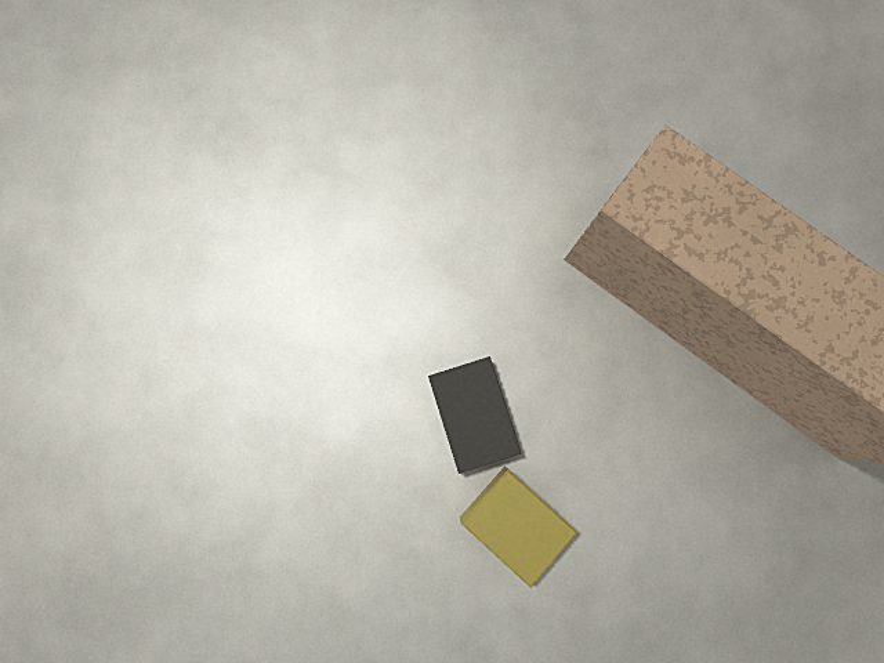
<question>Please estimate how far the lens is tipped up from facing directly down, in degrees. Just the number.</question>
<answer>7</answer>
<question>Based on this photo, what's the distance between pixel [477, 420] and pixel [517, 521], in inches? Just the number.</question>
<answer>2</answer>
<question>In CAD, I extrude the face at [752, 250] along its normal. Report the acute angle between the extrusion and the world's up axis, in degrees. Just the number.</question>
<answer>0</answer>
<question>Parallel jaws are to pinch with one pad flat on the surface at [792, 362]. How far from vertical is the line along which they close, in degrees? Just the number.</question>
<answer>90</answer>
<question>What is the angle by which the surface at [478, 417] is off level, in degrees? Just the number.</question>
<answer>0</answer>
